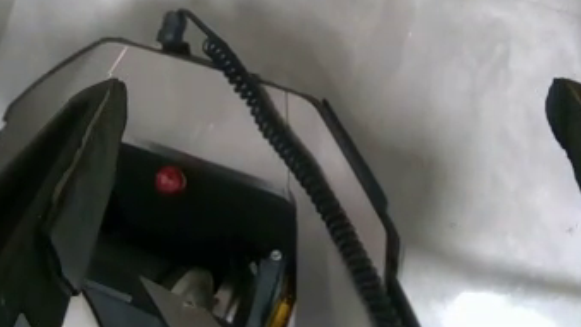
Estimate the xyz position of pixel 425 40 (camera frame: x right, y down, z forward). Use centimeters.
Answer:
(18.3, -16.7, 74.9)

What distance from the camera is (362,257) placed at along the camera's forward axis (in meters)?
0.52

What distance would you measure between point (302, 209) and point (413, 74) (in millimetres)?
318

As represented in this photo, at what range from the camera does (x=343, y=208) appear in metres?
0.53

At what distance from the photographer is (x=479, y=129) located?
733 mm

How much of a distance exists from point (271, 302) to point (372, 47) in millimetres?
397

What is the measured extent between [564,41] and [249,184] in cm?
46.5

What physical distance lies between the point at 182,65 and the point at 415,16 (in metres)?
0.36

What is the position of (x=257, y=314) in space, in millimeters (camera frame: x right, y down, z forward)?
(-29, 133, 515)

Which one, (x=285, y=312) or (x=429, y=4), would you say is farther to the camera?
(x=429, y=4)

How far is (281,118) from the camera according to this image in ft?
1.73

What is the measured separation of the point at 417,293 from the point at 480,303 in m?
0.08

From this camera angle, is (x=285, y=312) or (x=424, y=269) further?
(x=424, y=269)

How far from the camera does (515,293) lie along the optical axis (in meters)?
0.72

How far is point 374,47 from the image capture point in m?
0.77

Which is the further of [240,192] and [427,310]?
[427,310]

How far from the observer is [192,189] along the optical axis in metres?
0.55

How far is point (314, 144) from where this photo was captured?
530mm

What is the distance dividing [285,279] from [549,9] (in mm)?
495

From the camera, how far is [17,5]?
2.879 ft

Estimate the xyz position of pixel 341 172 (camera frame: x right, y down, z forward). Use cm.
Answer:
(4.8, 0.8, 53.0)
